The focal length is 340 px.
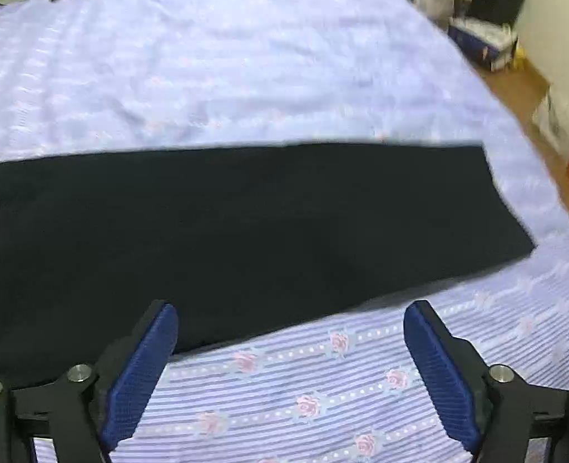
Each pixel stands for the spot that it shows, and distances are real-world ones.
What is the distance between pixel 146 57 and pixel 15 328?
0.458 metres

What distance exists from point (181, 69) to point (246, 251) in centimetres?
33.0

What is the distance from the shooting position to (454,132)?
1.542 ft

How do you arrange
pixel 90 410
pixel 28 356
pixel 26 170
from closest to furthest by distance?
pixel 90 410
pixel 28 356
pixel 26 170

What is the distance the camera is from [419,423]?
0.260 m

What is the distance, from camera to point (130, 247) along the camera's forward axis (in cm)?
31.8

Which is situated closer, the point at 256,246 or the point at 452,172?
the point at 256,246

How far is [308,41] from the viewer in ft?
1.803

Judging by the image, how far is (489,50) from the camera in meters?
1.470

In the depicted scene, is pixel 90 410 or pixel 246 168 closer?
pixel 90 410

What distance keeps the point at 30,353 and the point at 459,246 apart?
46.6cm

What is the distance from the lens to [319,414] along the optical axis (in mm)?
264

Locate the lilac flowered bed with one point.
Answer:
(239,70)

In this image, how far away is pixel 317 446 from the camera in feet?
0.815

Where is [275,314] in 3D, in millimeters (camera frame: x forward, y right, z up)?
(304, -9, -75)

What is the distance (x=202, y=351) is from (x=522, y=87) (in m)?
2.186

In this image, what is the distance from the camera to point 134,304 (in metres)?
0.291

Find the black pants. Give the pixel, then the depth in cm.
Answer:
(206, 237), 33.5 cm

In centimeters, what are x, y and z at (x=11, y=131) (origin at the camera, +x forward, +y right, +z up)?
(39.1, -43.0, 14.9)
